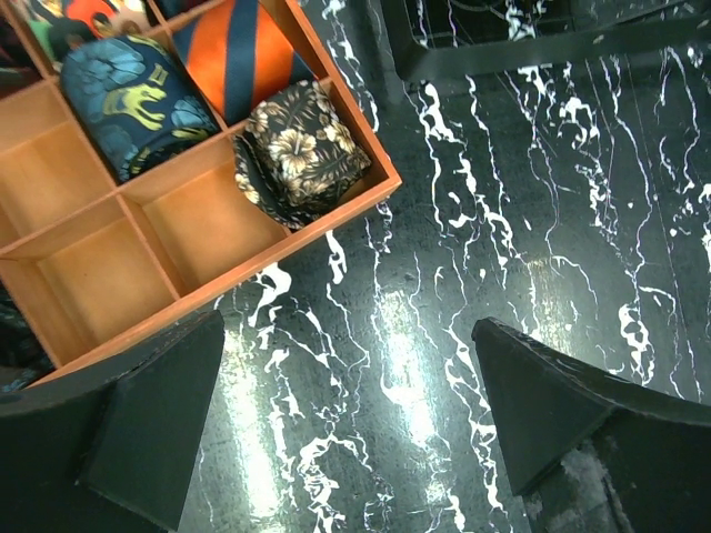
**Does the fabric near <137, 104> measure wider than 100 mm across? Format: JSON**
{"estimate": false}

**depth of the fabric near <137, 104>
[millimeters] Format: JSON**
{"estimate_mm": 259}

